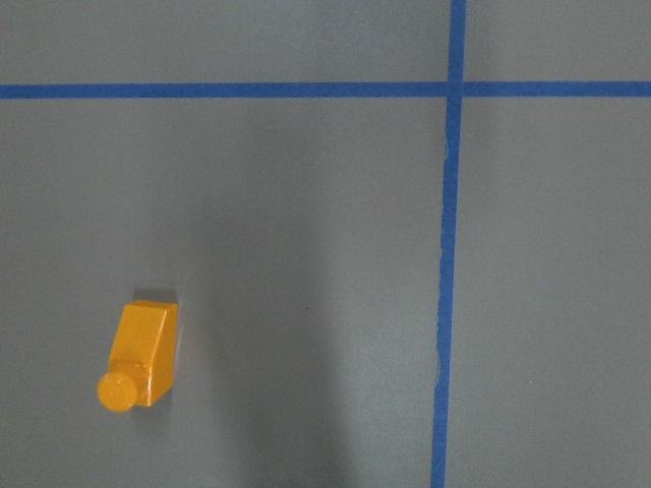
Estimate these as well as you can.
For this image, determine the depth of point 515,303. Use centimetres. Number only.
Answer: 32
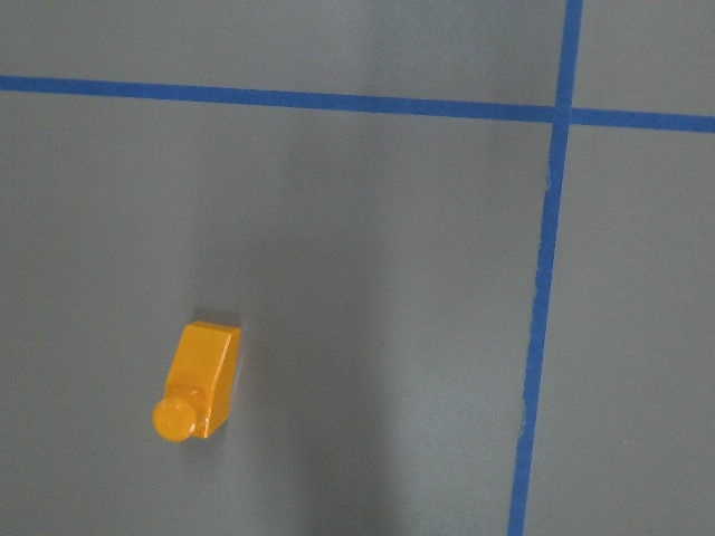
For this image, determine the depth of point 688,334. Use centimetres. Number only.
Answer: 32
